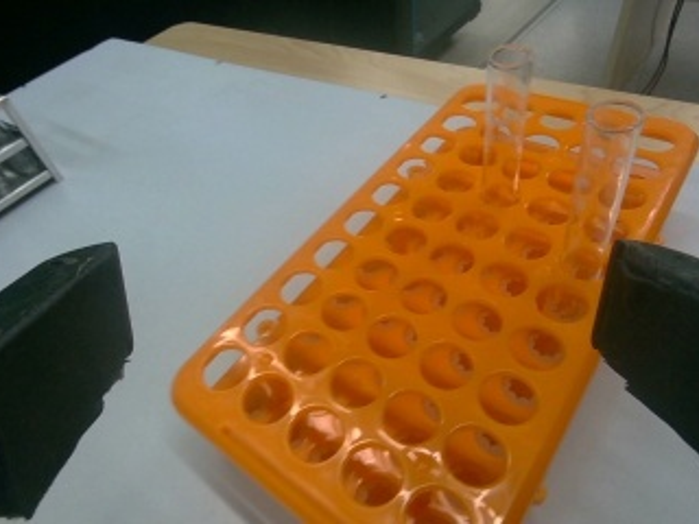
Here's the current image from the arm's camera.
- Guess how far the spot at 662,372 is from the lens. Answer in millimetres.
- ~75 mm
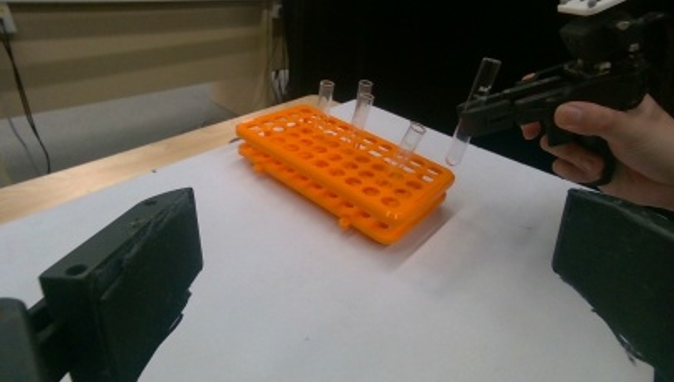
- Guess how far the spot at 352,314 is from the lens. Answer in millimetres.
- ~289 mm
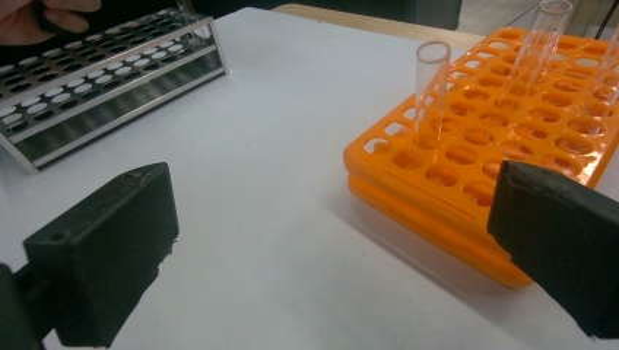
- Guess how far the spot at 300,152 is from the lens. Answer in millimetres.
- ~287 mm
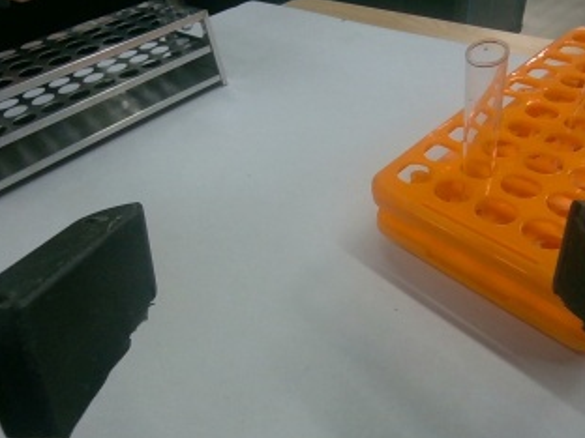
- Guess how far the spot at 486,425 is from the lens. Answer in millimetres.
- ~158 mm
